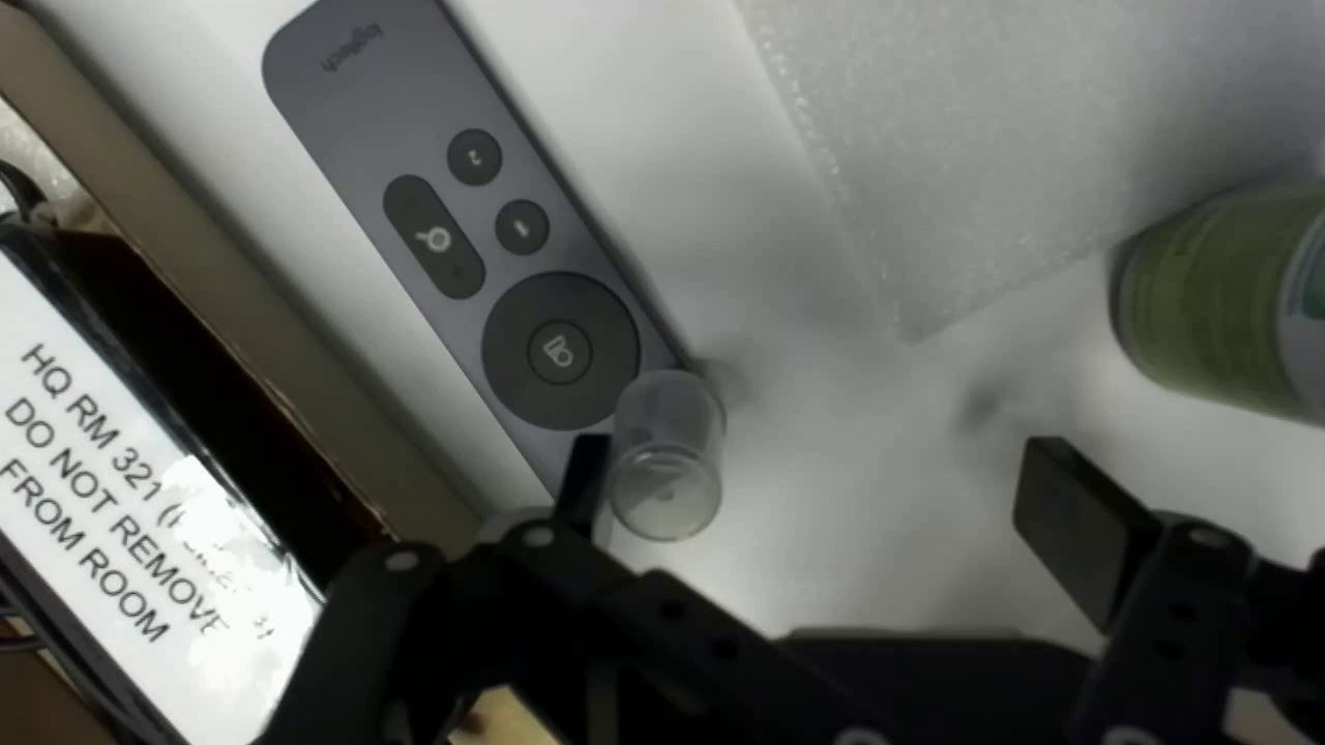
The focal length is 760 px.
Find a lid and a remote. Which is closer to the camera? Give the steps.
Lid: at (664, 465), depth ~ 14.4 cm
Remote: at (444, 228), depth ~ 18.1 cm
Depths: 14.4 < 18.1
Closer: lid
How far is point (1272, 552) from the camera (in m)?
0.19
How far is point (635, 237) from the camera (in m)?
0.18
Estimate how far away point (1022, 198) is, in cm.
17.8
